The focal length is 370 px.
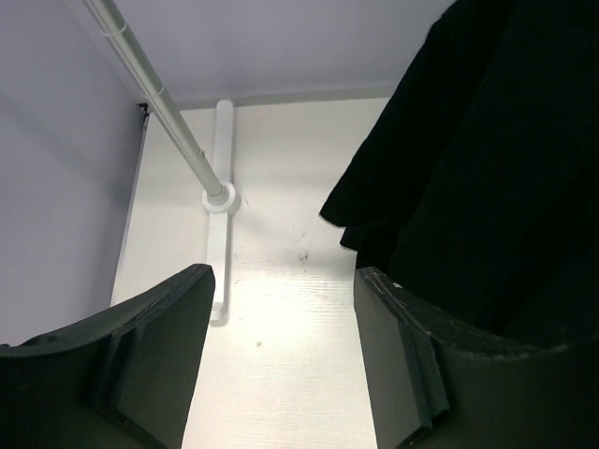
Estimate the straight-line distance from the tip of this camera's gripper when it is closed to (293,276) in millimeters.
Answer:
384

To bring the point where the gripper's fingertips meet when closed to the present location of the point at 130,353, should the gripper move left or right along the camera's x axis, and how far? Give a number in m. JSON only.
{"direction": "left", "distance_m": 0.030}

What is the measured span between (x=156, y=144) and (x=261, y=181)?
211 mm

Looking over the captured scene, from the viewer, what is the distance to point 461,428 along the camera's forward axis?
2.39 inches

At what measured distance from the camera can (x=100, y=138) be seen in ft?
1.954

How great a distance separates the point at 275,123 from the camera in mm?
635

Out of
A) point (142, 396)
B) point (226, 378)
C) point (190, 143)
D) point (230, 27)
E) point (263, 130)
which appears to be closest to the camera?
point (142, 396)

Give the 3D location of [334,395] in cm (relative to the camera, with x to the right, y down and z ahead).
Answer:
(5.0, 21.2, 46.7)

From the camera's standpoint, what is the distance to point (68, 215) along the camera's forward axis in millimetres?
516

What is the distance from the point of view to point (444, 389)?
0.062 meters

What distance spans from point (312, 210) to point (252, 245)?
10.6cm

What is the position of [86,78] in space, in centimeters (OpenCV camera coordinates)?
(-32.9, -23.9, 56.9)

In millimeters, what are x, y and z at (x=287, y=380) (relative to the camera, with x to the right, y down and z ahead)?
(-10, 198, 480)

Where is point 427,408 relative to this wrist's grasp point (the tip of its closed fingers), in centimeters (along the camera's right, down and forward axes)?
(3.1, 1.7, -8.0)

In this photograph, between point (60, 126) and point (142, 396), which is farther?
point (60, 126)

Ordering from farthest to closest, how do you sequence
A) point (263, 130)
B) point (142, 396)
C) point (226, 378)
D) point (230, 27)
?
point (263, 130)
point (230, 27)
point (226, 378)
point (142, 396)

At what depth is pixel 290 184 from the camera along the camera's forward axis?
0.587 m

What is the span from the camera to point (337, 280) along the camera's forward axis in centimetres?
52.2

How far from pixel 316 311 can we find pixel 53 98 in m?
0.467

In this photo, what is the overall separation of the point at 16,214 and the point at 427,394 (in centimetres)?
51.0

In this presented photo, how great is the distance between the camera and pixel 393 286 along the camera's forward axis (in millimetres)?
114

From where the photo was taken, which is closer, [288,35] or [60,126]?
[60,126]

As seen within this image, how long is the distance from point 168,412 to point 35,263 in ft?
1.502

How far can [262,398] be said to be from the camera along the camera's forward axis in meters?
0.476

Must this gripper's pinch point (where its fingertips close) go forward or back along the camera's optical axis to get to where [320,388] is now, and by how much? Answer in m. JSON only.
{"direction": "forward", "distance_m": 0.322}

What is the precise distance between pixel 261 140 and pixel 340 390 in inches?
16.05
